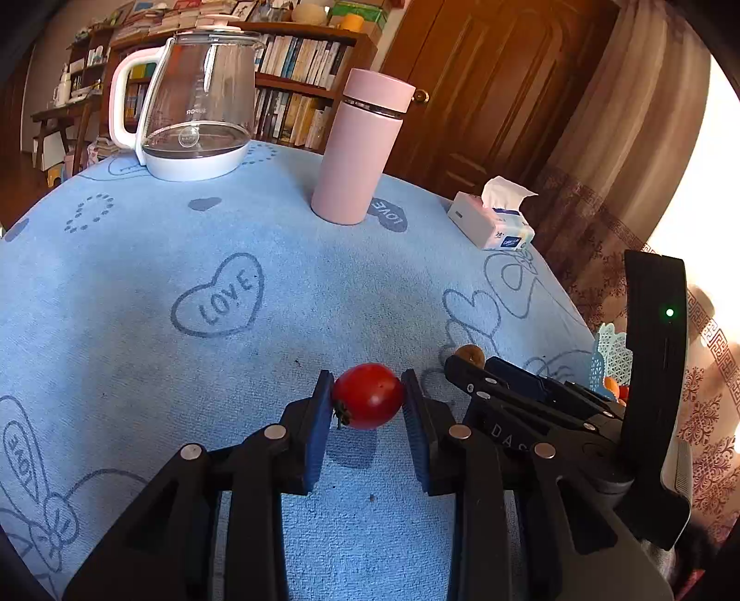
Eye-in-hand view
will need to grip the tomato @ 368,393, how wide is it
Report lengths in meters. Approx. 0.028 m.
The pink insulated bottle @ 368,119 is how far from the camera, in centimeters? Approx. 21.5 cm.
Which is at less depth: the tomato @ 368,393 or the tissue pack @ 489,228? The tomato.
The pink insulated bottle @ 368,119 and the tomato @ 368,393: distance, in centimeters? Approx. 22.7 cm.
